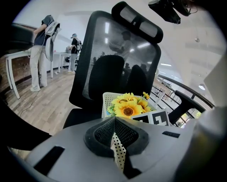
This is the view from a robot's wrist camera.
Between the surface at 127,72 and the surface at 82,64, which is nearer the lens? Answer: The surface at 82,64.
Roughly how far is the surface at 90,55 from the surface at 118,42 in the actual scene, in centimetres? A rough figure will do. Answer: Roughly 15 cm.
Is it the surface at 70,77 or the surface at 90,55 that's closer to the camera? Answer: The surface at 90,55.
